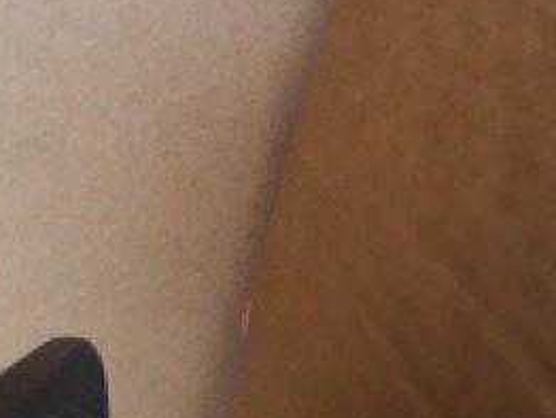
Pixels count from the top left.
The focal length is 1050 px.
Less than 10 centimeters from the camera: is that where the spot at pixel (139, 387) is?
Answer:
No
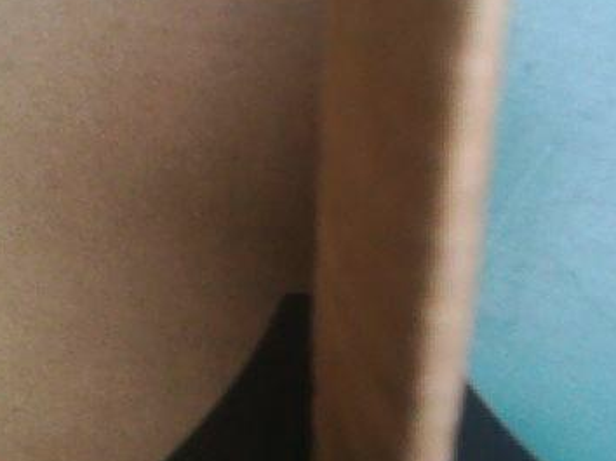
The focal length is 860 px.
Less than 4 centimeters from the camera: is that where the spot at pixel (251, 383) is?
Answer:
No
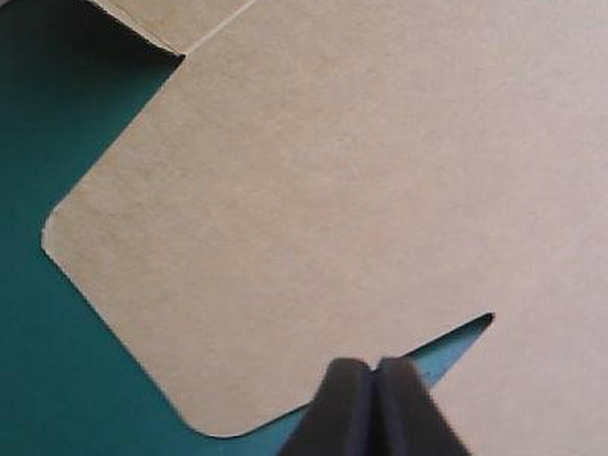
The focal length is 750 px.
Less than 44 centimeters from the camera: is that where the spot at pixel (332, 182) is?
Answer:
Yes
